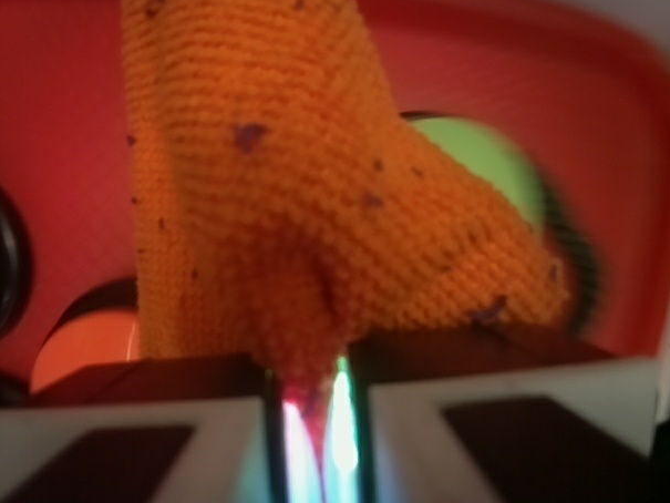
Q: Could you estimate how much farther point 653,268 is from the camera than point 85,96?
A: approximately 31mm
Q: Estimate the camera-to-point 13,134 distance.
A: approximately 134mm
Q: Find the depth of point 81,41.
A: approximately 133mm
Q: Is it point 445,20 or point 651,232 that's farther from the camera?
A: point 651,232
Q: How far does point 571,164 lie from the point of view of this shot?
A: approximately 157mm
